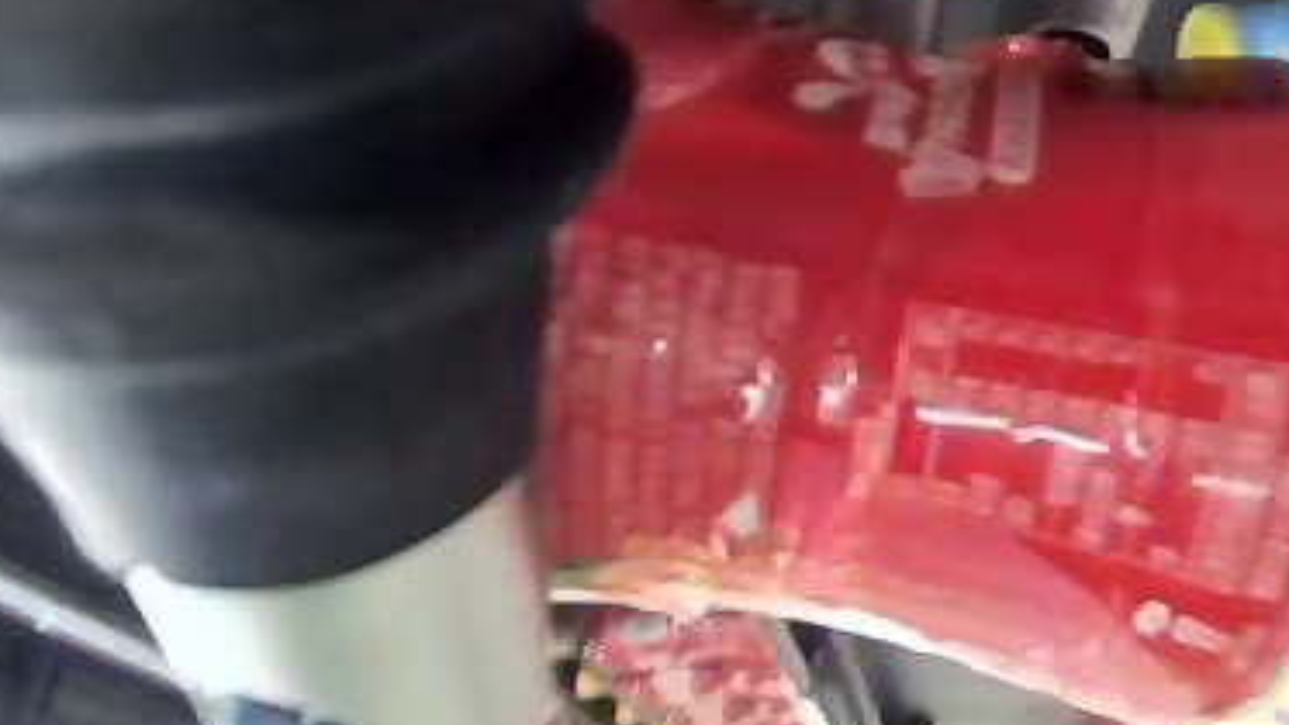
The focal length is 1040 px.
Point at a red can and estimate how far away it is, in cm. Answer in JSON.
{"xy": [1003, 381], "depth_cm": 8.6}
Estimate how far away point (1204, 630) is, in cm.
8.8
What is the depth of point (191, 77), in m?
0.05
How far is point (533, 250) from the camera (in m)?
0.07
